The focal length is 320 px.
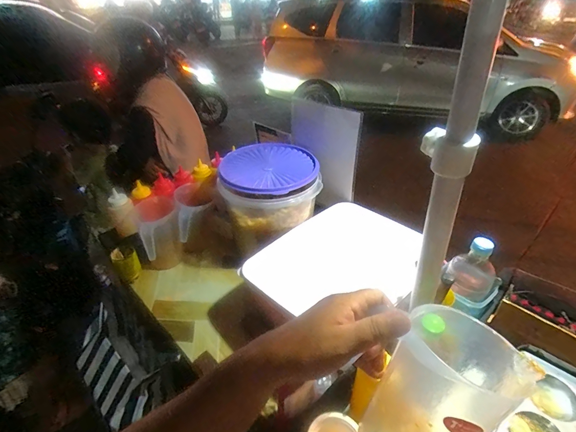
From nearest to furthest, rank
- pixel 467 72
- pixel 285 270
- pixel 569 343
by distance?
pixel 467 72 → pixel 569 343 → pixel 285 270

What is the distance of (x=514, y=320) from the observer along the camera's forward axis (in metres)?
0.55

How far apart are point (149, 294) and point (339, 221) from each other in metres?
0.49

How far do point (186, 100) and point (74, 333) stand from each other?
954 mm

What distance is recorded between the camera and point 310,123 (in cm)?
83.2

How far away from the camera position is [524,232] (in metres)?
2.04

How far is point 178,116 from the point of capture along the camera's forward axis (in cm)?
110.9

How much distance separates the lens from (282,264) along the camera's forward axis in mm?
719

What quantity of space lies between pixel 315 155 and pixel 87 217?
113.0 cm

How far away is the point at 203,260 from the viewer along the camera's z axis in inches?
34.45

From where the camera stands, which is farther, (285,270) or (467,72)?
(285,270)

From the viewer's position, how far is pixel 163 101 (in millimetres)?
1112

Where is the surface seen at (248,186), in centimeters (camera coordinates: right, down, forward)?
(-9.1, -6.8, 74.7)

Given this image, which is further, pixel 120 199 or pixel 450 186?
pixel 120 199

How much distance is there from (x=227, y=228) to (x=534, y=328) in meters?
0.68

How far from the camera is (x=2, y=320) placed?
3.554ft

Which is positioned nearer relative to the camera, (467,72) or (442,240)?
(467,72)

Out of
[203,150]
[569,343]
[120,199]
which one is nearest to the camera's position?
[569,343]

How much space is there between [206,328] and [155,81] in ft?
2.81

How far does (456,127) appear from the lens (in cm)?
32.9

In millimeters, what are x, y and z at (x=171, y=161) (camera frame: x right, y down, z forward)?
(-431, -204, 1205)

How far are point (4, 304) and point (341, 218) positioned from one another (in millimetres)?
1158

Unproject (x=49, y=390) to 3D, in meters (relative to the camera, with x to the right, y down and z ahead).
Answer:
(-0.862, 0.632, 1.174)
